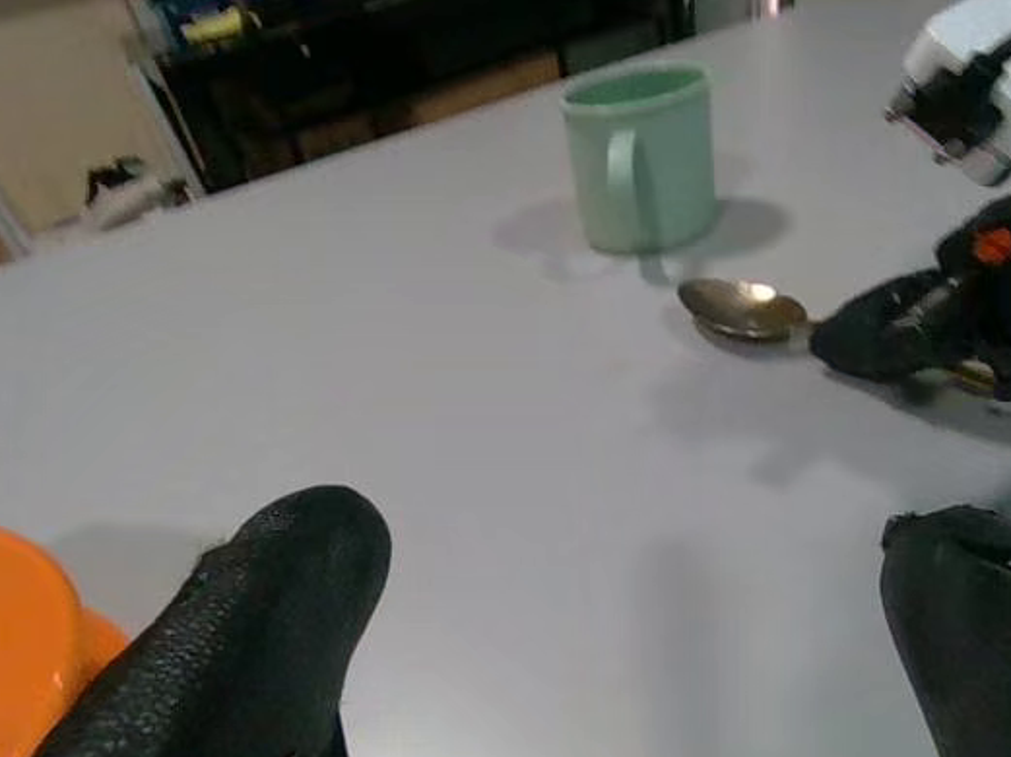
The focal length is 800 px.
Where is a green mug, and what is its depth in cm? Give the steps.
Position in the image: (641, 158)
Edges: (570, 166), (713, 154)
Apparent size = √((713 − 570)² + (166 − 154)²) = 144 px
Physical size ≈ 7.4 cm
Depth = focal length × physical size / apparent size = 800 × 7.4 / 144 = 41.1 cm
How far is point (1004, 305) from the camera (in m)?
0.232
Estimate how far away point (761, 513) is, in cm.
25.6
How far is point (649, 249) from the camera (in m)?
0.419
